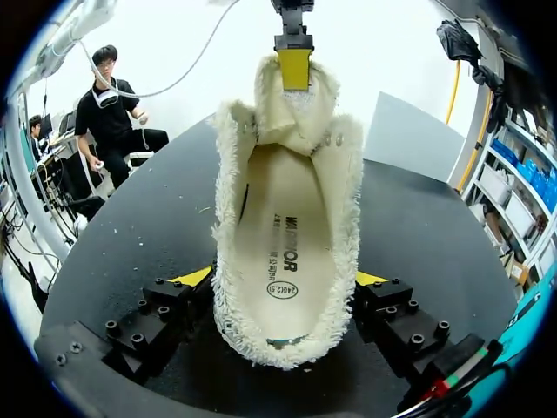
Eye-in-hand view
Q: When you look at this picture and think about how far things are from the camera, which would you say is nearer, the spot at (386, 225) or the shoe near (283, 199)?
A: the shoe near (283, 199)
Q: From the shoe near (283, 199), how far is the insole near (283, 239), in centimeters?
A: roughly 3.3 cm
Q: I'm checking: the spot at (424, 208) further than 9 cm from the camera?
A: yes
